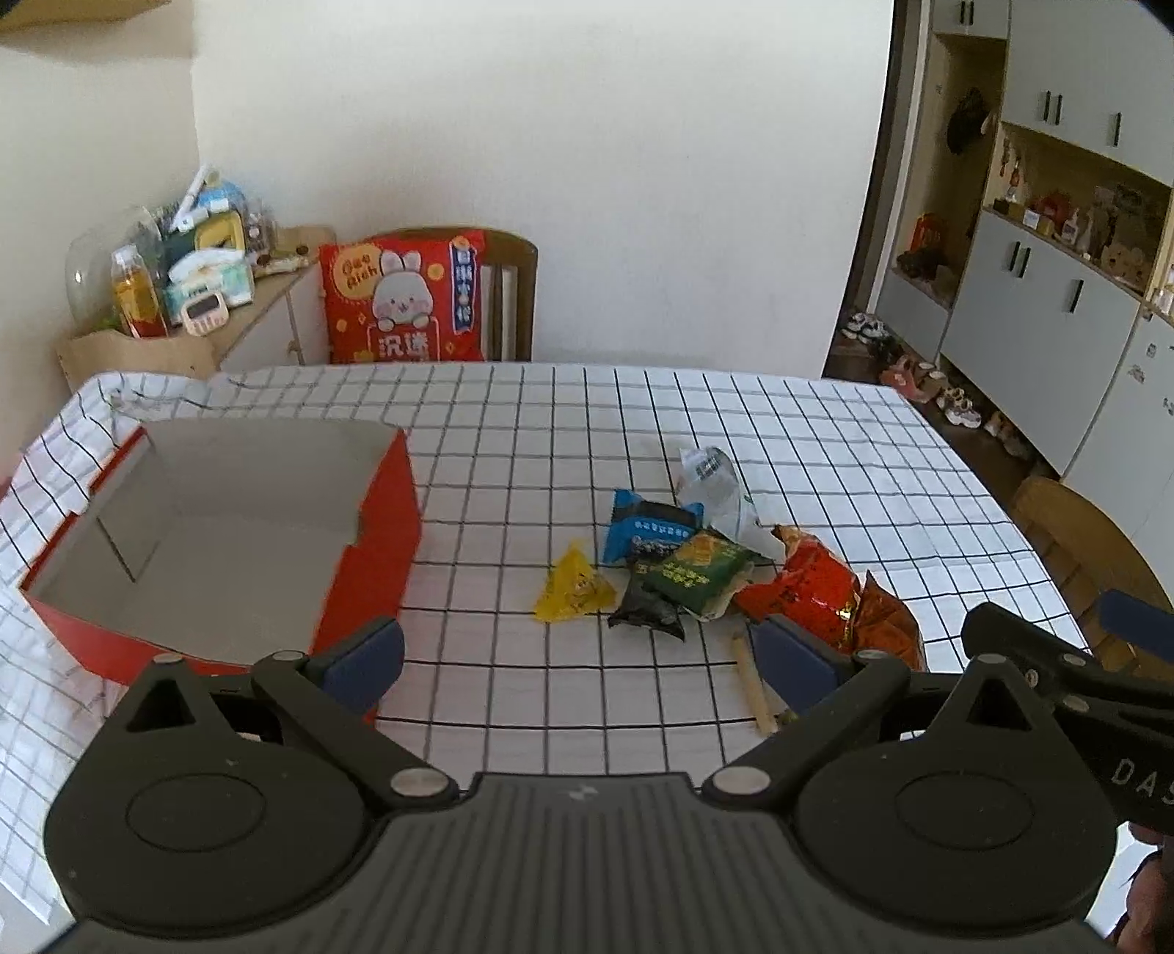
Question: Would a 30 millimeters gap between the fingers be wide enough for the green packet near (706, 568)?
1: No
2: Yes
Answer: 1

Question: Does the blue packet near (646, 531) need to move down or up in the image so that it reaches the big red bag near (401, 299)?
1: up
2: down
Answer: 1

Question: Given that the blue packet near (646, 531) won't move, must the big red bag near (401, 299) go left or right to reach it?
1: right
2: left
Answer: 1

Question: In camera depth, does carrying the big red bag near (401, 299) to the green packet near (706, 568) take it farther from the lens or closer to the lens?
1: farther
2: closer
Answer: 2

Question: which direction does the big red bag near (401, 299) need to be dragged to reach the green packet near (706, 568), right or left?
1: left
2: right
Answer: 2

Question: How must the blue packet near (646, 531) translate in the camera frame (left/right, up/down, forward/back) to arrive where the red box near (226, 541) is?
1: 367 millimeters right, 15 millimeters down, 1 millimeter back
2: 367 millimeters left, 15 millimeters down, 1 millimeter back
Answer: 2

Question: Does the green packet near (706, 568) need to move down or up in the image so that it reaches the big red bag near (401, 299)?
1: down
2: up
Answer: 2

